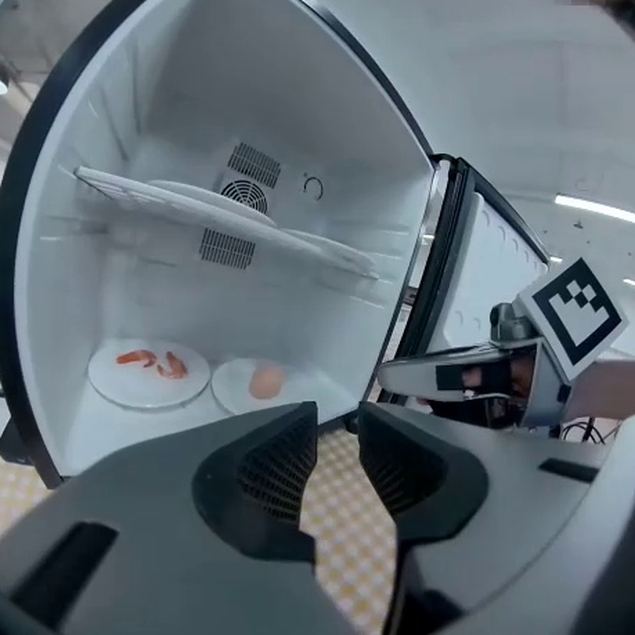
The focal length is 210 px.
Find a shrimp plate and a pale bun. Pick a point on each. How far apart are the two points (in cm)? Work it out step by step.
Shrimp plate: at (147, 370), depth ≈ 20.1 cm
Pale bun: at (262, 385), depth ≈ 25.0 cm
Difference in the image plane ≈ 14.3 cm
Depth difference = 25.0 − 20.1 = 4.9 cm
Total distance = √(difference in the image plane² + depth difference²) = √(14.3² + 4.9²) = 15.1 cm
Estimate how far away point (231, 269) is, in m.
0.32
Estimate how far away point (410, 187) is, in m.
0.31
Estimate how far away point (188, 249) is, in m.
0.27
